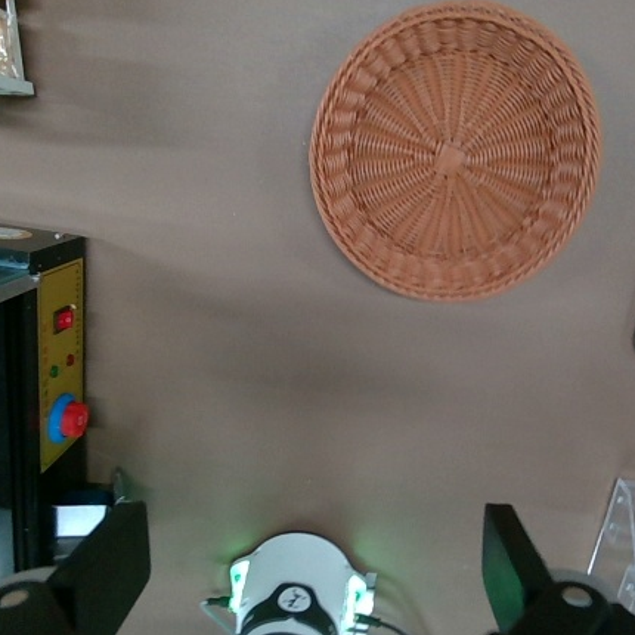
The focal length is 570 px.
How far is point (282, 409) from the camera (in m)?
0.728
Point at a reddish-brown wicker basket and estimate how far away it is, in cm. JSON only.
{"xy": [455, 148], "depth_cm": 61.8}
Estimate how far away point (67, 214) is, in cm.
66.0
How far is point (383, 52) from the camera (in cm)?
56.7
